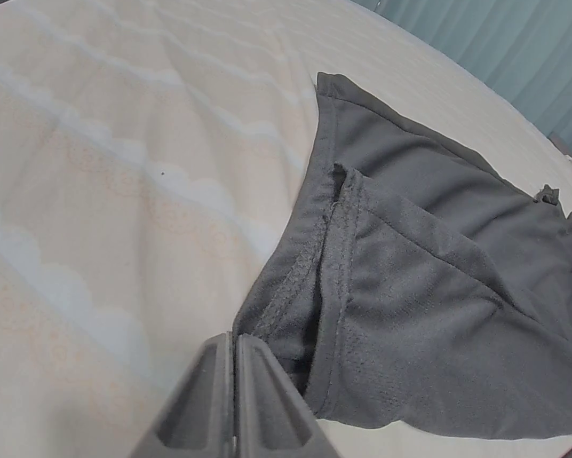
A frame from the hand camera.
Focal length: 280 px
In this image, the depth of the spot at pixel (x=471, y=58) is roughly 119.8 cm.
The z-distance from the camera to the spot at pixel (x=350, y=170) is 16.6 cm.
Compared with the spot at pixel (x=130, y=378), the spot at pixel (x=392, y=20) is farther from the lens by 110.3 cm.
